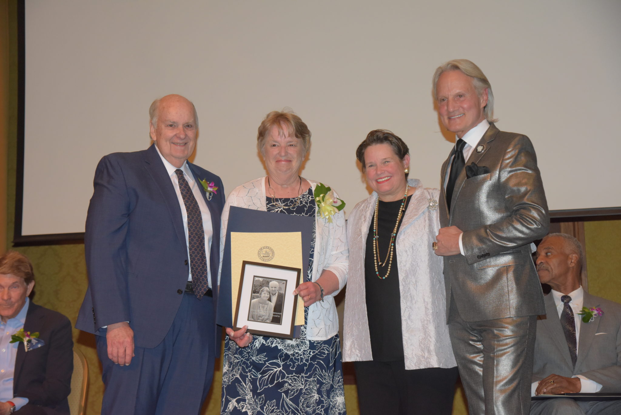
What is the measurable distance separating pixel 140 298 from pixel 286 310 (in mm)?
654

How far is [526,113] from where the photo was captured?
138 inches

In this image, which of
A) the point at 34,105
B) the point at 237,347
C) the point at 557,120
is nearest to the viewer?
the point at 237,347

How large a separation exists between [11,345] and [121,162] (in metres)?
1.80

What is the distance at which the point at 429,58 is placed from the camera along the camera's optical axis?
11.9 ft

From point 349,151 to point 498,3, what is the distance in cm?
151

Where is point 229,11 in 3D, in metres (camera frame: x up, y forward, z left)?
(1.55, 3.89, 0.65)

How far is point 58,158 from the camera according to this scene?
4.04 m

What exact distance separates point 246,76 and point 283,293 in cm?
221

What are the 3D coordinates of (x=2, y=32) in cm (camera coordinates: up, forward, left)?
(161, 452, 283)

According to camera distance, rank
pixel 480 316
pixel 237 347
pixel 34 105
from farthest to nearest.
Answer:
pixel 34 105
pixel 237 347
pixel 480 316

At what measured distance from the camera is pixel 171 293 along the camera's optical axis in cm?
223

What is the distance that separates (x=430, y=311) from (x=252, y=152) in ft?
6.86

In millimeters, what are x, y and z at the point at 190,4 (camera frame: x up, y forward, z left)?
(1636, 3953, 968)

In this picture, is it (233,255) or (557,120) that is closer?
(233,255)

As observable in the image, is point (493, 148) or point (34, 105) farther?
point (34, 105)

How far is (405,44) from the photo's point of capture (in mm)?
3654

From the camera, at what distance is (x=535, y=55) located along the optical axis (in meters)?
3.48

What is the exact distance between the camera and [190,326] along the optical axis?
2.31 meters

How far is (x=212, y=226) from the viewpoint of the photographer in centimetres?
254

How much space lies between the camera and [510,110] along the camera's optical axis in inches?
138

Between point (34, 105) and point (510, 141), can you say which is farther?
point (34, 105)

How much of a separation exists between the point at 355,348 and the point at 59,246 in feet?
11.0
